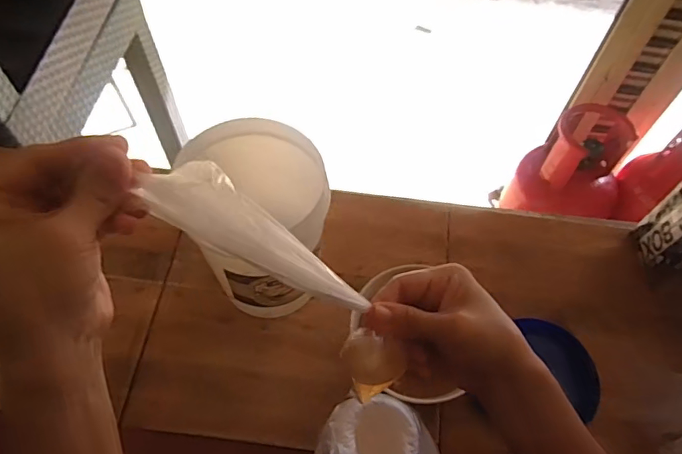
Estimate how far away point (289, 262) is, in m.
0.276
